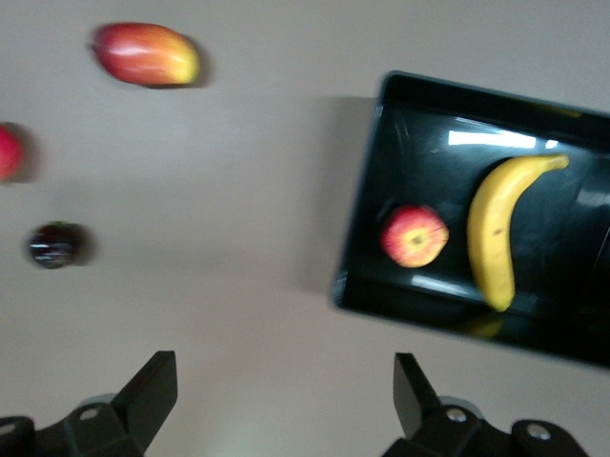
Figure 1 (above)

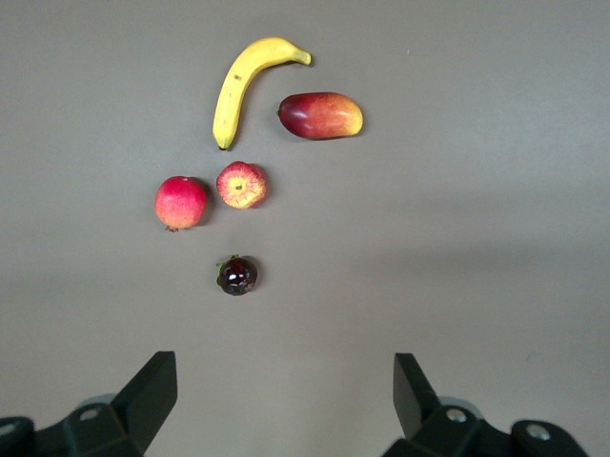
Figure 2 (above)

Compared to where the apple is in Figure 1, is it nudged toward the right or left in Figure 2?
left

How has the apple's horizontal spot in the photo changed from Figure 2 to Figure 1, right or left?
right

